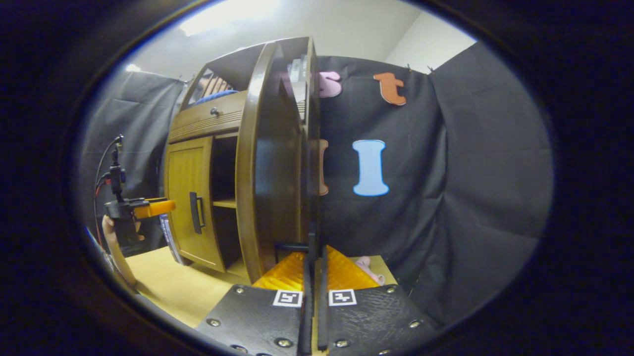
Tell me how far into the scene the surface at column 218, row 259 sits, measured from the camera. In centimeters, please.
38.7 cm.
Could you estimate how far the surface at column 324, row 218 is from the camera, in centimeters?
73.8 cm.
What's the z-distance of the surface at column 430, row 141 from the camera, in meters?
0.696 m.
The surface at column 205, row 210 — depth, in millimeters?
386 mm.
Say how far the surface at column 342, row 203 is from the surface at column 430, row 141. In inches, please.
24.9 in.
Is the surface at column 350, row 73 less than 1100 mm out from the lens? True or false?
True.
